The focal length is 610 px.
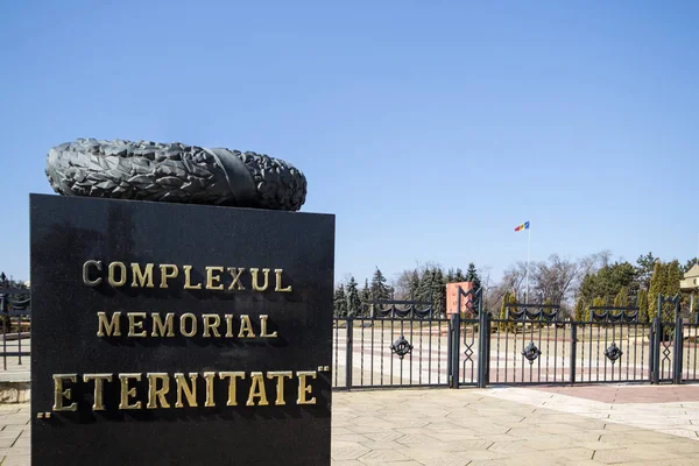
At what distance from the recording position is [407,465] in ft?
16.8

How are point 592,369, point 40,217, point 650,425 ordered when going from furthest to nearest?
point 592,369, point 650,425, point 40,217

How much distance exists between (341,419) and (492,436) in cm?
178

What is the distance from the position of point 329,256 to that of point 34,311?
122 centimetres

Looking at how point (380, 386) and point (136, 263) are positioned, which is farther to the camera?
point (380, 386)

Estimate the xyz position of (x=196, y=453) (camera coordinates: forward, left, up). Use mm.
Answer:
(2555, 641, -924)

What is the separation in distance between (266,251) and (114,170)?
0.71 meters

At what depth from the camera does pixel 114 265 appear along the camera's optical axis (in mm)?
2477

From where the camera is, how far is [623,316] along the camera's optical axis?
11.8 meters

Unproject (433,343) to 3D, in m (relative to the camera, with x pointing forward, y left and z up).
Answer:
(25.62, -3.55, -4.62)

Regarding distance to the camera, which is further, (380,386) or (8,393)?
(380,386)

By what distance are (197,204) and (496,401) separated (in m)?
7.25

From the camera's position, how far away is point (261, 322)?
2.67 m

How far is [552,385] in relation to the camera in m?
10.8

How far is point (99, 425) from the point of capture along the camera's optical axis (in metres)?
2.44

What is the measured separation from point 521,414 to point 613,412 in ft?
4.39

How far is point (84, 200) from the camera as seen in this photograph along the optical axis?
96.3 inches

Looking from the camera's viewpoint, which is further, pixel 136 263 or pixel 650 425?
pixel 650 425

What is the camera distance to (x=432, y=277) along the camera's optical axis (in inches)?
1858

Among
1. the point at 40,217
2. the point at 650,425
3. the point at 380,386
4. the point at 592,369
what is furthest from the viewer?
the point at 592,369

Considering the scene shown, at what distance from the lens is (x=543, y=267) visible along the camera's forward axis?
2475 inches

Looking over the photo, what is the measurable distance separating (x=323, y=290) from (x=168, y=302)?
0.68 meters

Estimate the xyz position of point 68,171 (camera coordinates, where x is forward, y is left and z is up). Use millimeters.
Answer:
(2525, 1164, 253)
